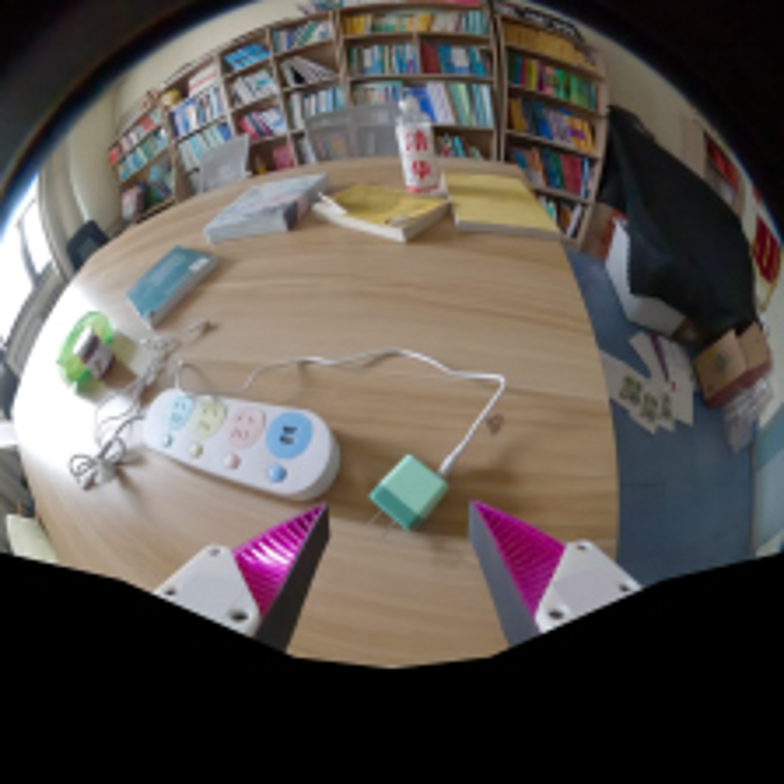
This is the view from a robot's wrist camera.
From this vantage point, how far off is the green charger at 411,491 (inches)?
Approx. 8 inches
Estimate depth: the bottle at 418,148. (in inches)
Approx. 15 inches
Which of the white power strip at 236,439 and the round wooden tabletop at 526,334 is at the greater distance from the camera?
The round wooden tabletop
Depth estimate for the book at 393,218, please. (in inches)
Approx. 16 inches
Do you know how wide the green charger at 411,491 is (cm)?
Approx. 4 centimetres
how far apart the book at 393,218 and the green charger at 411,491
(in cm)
Approx. 38 centimetres
